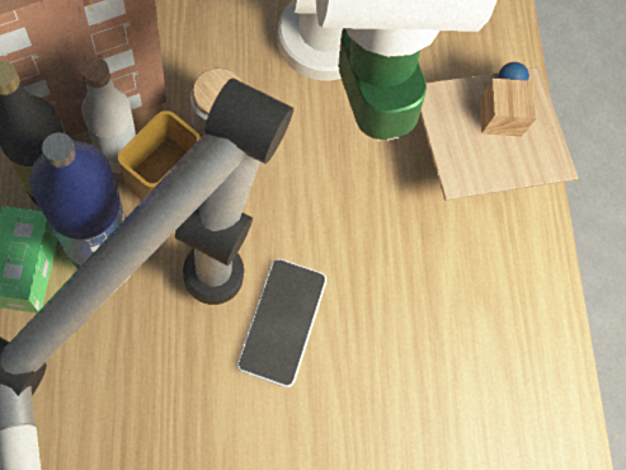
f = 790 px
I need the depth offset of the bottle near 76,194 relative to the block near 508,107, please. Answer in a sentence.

I'd say -9.1 inches.

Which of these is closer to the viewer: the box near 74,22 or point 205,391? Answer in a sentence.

I'd say the box near 74,22.

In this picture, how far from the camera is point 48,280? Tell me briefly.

40.4 inches from the camera.

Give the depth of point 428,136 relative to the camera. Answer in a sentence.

Its depth is about 42.0 inches.

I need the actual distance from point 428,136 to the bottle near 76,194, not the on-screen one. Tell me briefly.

19.1 inches

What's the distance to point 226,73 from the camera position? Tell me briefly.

Around 41.2 inches.

